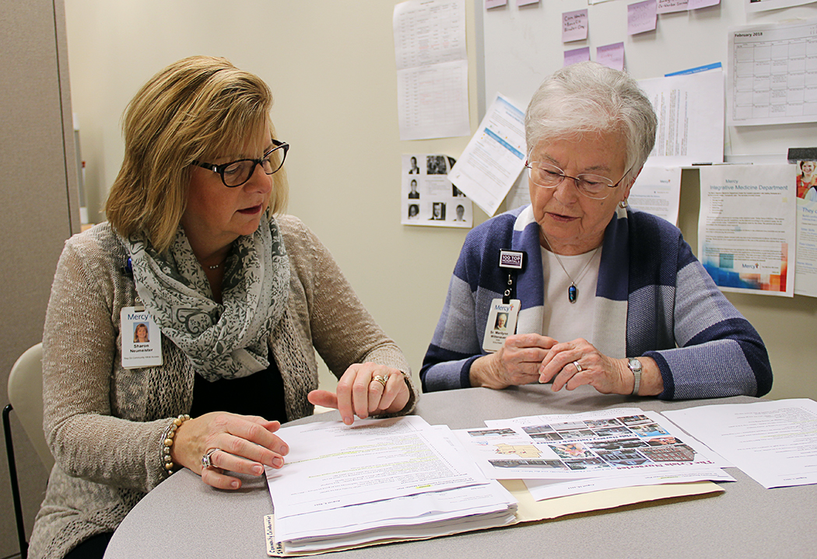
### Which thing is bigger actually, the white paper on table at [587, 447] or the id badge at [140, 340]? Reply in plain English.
The white paper on table, at its longest.

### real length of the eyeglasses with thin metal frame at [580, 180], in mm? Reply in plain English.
It's 134 mm long.

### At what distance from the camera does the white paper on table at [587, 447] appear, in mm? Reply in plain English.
I'd say 958 mm.

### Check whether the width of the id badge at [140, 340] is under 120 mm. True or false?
true

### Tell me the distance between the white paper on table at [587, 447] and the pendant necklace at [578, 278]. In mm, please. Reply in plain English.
Around 395 mm, point to point.

